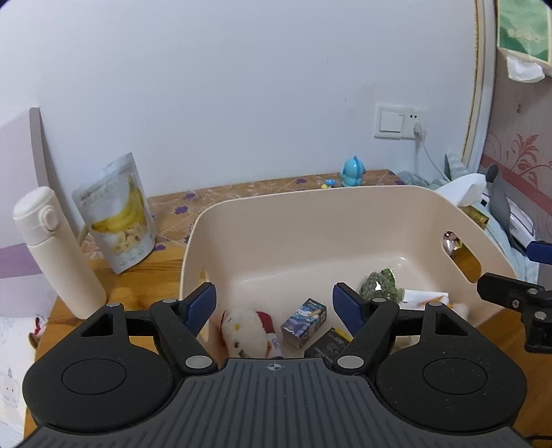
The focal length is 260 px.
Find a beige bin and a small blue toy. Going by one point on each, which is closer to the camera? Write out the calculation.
Beige bin: at (271, 252), depth ≈ 32.5 cm
Small blue toy: at (351, 173), depth ≈ 51.7 cm
Compare the depths: 32.5 < 51.7
Closer to the camera: beige bin
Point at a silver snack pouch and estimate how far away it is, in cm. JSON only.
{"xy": [114, 207], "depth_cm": 32.0}
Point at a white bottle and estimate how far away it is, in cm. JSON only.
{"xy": [75, 271], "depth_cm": 24.2}
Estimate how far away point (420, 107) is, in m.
0.559
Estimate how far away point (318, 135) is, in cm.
55.6
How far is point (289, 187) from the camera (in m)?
0.558
